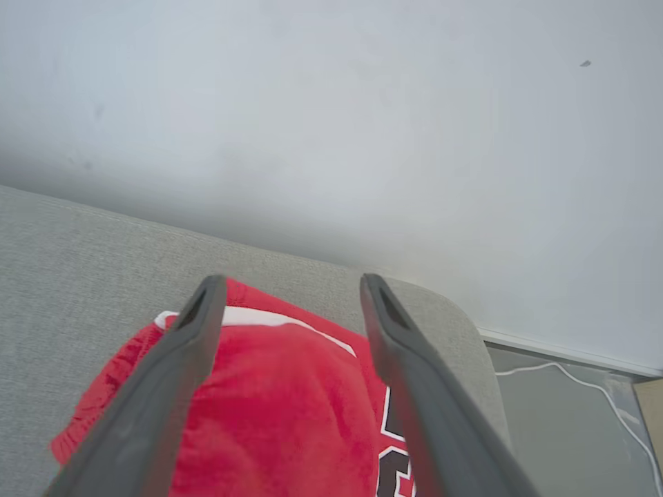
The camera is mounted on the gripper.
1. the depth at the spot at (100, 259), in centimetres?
25.9 centimetres
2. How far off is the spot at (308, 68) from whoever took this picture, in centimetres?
25.6 centimetres
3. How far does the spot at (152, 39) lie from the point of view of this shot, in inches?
9.4 inches
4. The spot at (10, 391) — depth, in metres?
0.187 metres
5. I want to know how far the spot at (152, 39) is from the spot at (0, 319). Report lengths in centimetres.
22.8 centimetres
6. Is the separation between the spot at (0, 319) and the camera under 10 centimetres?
no
